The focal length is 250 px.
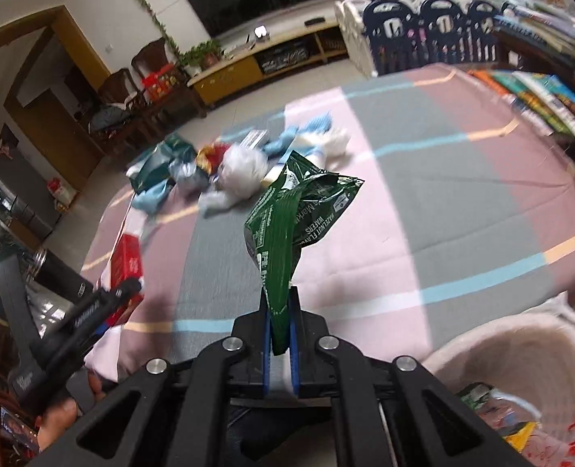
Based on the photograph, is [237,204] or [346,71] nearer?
[237,204]

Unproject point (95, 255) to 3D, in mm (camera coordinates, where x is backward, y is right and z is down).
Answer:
(-490, -482, 57)

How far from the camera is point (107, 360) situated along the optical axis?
280mm

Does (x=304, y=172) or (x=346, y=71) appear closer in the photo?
(x=304, y=172)

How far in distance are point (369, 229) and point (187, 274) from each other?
0.245 metres

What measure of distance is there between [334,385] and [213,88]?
2467 millimetres

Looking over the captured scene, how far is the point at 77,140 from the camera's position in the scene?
2980mm

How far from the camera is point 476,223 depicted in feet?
0.690

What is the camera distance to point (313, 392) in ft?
0.207

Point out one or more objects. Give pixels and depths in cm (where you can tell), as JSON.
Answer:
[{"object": "white bin", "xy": [528, 370]}, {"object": "crumpled green snack wrapper", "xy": [293, 220]}, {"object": "carton", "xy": [126, 258], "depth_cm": 24.5}]

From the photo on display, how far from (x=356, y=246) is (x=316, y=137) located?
0.532 ft

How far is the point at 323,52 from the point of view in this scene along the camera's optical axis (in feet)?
5.963

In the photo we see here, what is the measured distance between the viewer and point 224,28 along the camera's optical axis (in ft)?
5.911

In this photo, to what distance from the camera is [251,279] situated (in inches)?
11.09

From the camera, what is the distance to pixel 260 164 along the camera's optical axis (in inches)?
13.65

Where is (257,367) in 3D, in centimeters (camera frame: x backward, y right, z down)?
(-7.0, -0.9, 4.2)

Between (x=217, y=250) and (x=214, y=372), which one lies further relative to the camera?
(x=217, y=250)

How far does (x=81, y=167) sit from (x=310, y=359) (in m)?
4.902
